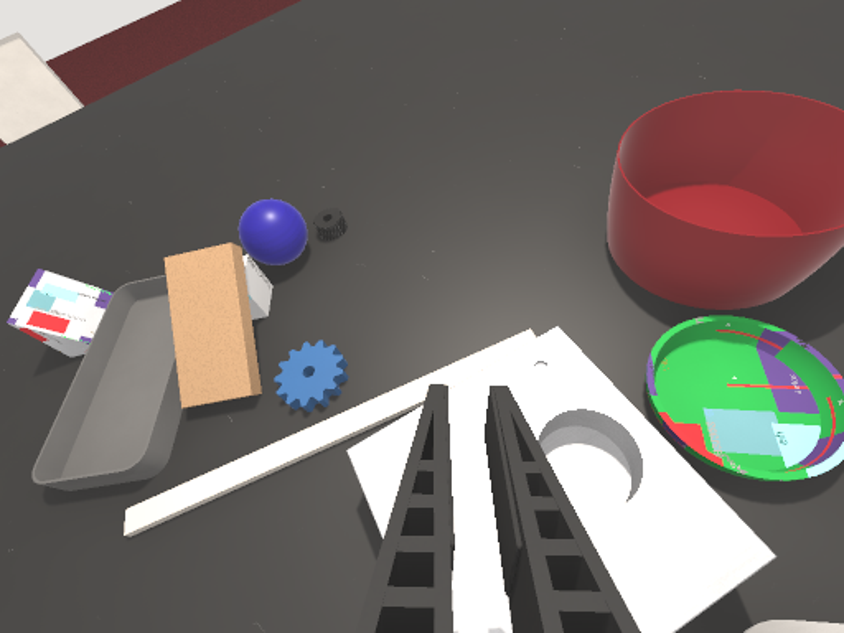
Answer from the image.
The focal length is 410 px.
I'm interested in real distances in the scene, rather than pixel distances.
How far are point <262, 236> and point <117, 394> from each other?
169 mm

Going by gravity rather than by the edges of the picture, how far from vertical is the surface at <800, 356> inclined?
15 deg

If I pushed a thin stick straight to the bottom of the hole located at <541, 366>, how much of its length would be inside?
3 mm

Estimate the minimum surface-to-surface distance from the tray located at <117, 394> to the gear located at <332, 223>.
108 mm

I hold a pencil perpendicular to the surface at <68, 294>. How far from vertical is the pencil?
56 deg

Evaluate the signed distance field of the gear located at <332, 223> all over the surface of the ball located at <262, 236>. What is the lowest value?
8 mm

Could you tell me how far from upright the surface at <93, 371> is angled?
1 deg

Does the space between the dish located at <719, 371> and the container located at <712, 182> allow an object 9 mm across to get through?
Yes

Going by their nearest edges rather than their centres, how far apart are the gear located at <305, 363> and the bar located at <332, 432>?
12 mm

